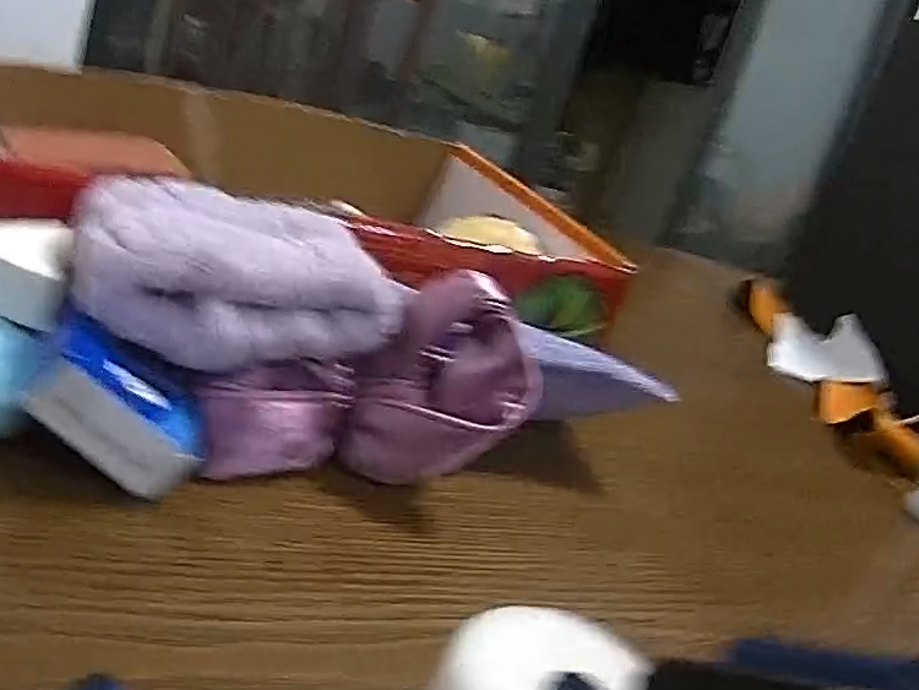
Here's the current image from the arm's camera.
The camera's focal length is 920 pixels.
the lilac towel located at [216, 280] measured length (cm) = 11.0
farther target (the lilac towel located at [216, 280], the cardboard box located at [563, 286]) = cardboard box
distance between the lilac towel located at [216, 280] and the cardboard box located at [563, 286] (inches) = 7.9
